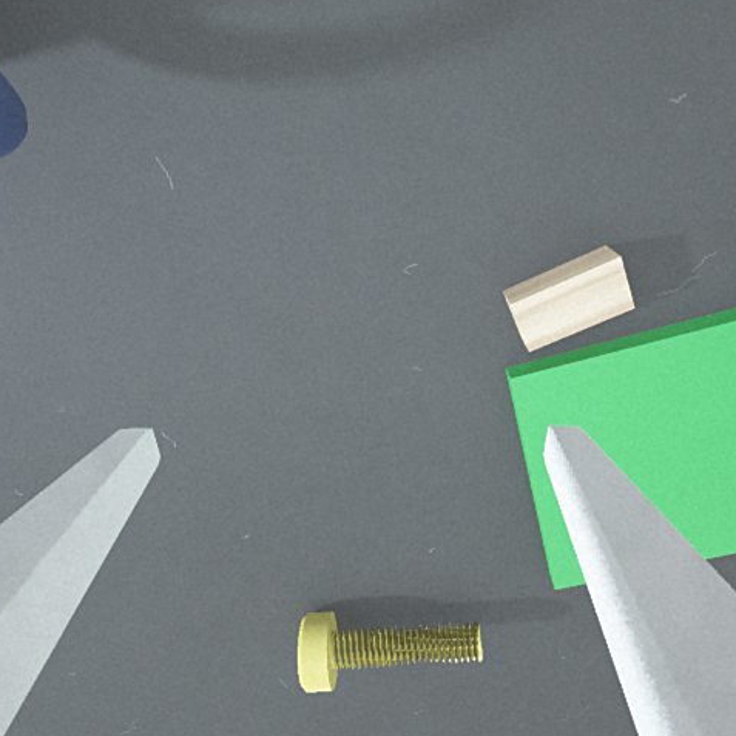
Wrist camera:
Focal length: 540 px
So how much further back is the bolt at (374,647) than the tile at (693,425), then? (in inches) Reply in plain English. Answer: It's 1.7 in deeper.
In the actual world, the tile at (693,425) is how far from the block at (570,298)? (in inches) Reply in plain English. Answer: Roughly 2.7 in.
what depth is the block at (570,298) at
(in inches) Reply in plain English. Answer: 6.0 in or so.
What distance separates the spot at pixel (588,412) from the camera? (in inches) Reply in plain English. Answer: It's 6.9 in away.
